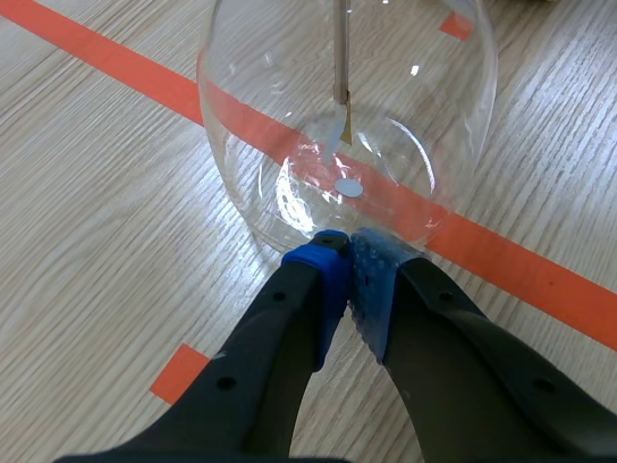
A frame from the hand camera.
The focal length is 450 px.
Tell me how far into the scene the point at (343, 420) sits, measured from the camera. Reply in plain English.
Close to 0.150 m.
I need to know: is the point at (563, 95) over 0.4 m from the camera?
Nope
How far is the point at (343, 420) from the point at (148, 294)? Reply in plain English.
It comes to 0.091 m.
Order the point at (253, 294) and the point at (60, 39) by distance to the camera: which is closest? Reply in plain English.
That's the point at (253, 294).
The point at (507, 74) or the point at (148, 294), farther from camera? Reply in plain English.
I think the point at (507, 74).
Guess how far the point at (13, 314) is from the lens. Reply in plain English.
Its depth is about 0.182 m.
